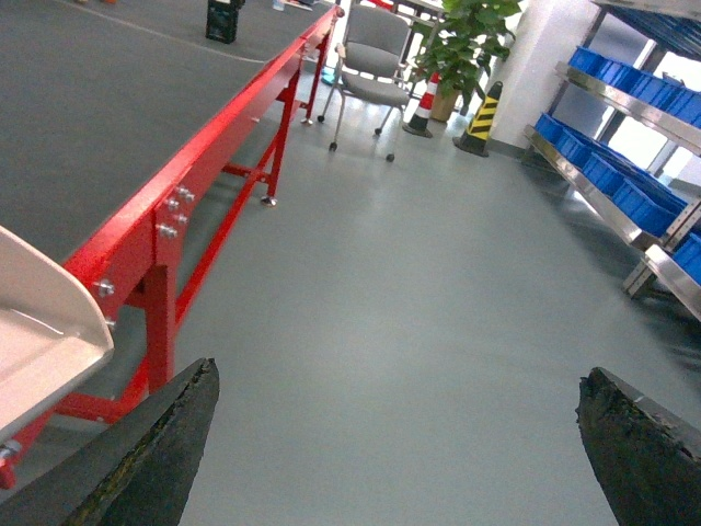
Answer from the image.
- more distant of the point at (138, 93) / the point at (133, 251): the point at (138, 93)
- measured distance the point at (101, 151) to the point at (168, 310): 284 millimetres
- the point at (46, 391) camera range: 210 millimetres
- the point at (168, 310) or the point at (101, 151) farther away: the point at (168, 310)
- range to the point at (44, 370): 219 millimetres
- the point at (4, 94) camera range: 725 millimetres
- Euclidean distance the point at (4, 94) to the point at (46, 391): 762 millimetres
